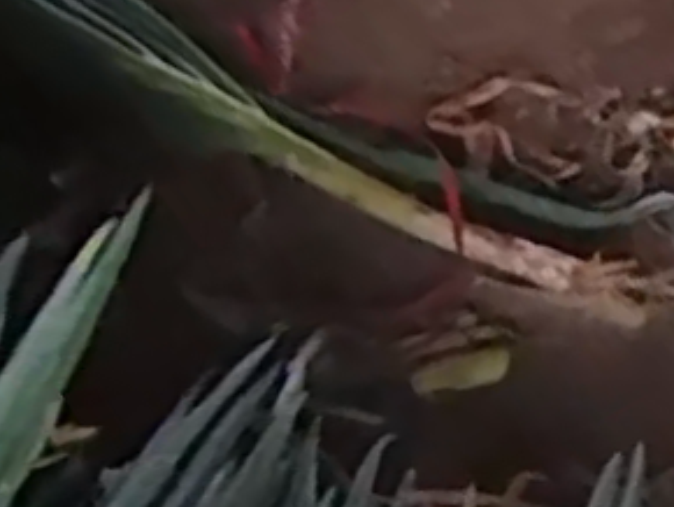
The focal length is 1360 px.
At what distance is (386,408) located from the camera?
82.3cm

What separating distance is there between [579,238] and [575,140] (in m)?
0.138

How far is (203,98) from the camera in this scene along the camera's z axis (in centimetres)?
103.9

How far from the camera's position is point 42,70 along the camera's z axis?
1074 millimetres

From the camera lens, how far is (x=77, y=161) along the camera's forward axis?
104.0cm

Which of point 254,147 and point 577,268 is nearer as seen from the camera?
point 577,268

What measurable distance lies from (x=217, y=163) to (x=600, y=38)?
327 millimetres

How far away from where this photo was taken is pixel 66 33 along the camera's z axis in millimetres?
1092

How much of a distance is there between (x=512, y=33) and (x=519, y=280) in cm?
33.7

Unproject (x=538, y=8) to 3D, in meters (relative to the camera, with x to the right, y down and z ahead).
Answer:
(0.175, -0.214, 1.181)

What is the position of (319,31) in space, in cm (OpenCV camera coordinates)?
(-1.4, -18.1, 112.1)

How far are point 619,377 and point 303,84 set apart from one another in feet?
1.228

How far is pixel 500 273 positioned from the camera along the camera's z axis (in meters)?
0.896

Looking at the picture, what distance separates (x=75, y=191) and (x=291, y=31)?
8.75 inches

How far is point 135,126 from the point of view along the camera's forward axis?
1.065m

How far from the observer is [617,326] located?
0.850 m

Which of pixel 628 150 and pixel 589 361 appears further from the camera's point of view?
pixel 628 150

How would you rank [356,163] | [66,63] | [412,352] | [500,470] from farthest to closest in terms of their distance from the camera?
[66,63]
[356,163]
[412,352]
[500,470]

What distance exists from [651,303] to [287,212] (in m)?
0.260

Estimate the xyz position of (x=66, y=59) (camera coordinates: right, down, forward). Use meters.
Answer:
(-0.206, -0.149, 1.071)

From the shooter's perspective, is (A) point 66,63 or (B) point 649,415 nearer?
(B) point 649,415

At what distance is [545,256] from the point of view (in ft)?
2.810

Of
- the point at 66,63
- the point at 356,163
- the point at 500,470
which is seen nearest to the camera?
the point at 500,470
